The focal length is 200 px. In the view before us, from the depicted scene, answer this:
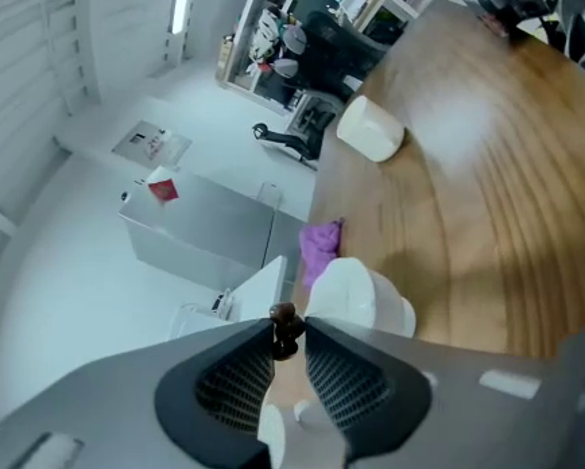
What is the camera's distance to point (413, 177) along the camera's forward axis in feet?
0.838

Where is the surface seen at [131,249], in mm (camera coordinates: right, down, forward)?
(-1250, 133, 1352)

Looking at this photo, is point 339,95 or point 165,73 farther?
point 165,73

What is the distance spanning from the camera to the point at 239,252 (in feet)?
3.687

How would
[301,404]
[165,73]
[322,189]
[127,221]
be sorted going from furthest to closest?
1. [165,73]
2. [127,221]
3. [322,189]
4. [301,404]

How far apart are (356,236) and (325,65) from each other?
1181 mm

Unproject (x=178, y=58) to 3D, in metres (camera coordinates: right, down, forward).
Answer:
(-1.734, -2.622, 2.217)

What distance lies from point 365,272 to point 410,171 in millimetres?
194

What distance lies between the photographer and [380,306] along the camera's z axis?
148mm

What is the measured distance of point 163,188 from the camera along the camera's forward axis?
1.090 meters

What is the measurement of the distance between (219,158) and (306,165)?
1057mm

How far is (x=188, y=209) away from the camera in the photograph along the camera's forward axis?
1.105 m

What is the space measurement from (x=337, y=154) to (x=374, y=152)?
250mm

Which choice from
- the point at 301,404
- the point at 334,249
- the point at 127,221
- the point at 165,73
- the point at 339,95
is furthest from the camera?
the point at 165,73

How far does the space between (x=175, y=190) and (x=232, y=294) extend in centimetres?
72.6

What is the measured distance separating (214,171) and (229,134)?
24.63 inches

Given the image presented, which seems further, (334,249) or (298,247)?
(298,247)

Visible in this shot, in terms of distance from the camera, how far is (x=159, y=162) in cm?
150.0

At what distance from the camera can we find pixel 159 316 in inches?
50.41

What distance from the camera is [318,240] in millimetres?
396

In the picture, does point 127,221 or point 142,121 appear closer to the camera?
point 127,221

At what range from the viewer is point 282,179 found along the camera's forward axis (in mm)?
2085

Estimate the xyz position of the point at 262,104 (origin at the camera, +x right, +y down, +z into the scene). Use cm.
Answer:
(-45.3, -190.6, 264.7)
